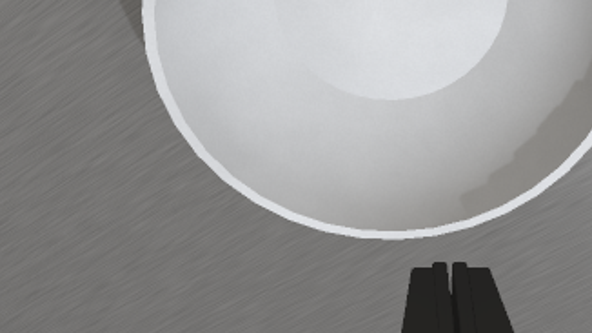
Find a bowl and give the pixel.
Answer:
[391, 24]

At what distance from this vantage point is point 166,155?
0.929 ft

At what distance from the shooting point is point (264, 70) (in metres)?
0.252

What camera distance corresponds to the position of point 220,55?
24.3 centimetres

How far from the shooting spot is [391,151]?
0.260 metres

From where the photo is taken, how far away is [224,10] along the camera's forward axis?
238mm

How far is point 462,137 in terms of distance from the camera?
25.5 centimetres

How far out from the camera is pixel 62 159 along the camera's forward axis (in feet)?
0.942
